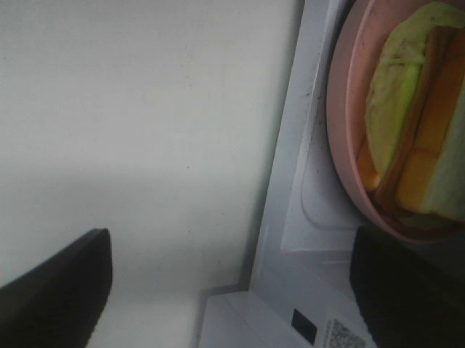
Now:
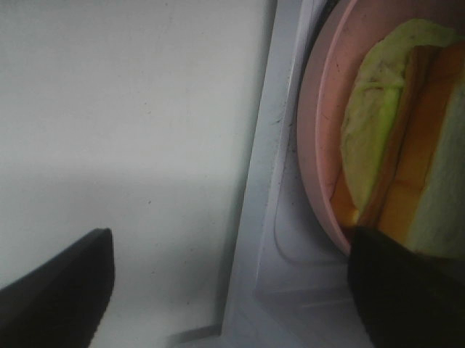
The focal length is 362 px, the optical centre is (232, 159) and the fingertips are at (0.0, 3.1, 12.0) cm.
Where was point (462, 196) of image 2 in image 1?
out of view
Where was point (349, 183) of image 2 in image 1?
[372, 150]
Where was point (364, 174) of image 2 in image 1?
[386, 142]
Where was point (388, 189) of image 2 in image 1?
[407, 155]
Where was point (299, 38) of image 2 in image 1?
[329, 18]
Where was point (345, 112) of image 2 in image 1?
[370, 85]
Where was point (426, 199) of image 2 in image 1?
[442, 163]
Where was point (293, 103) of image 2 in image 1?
[322, 77]
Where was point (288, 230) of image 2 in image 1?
[313, 196]
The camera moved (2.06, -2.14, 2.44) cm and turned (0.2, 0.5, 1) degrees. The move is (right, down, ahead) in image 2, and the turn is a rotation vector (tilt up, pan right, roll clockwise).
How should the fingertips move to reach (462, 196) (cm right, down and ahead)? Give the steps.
Same point in image 1: out of view, so can't triangulate
Depth by eye ≈ 21.9 cm
Right of the camera = (x − centre x) × depth / focal length = (462 − 232) × 21.9 / 362 = 13.9 cm
Down from the camera = (y − centre y) × depth / focal length = (196 − 159) × 21.9 / 362 = 2.2 cm
From the fingertips = (right, down, depth) − fingertips = (13.9, 2.2, 21.9) − (0.0, 3.1, 12.0) = (13.9, -0.9, 9.9) cm
If I closed now, would that point be between the fingertips? no
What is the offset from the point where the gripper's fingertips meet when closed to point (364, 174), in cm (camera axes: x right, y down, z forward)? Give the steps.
Same point in image 1: (386, 142)
Lens distortion: small
Corrected for the turn = (386, 142) rotated by (-0.2, -0.5, -1) degrees = (382, 141)
Shift in y = 141 − 174 = -33 px
Pixels from centre = 141 − 159 = -18 px
Depth = (focal length × move down − pixels from centre × move ahead) / shift = (362 × (-2.14) − (-18) × 2.44) / (-33) = (-774.68 − (-43.92)) / (-33) = -730.76 / (-33) = 22.1 cm
Right of the camera = (x − centre x) × depth / focal length = (364 − 232) × 22.1 / 362 = 8.1 cm
Down from the camera = (y − centre y) × depth / focal length = (174 − 159) × 22.1 / 362 = 0.9 cm
From the fingertips = (right, down, depth) − fingertips = (8.1, 0.9, 22.1) − (0.0, 3.1, 12.0) = (8.1, -2.2, 10.1) cm
If I closed now, would that point be between the fingertips? no
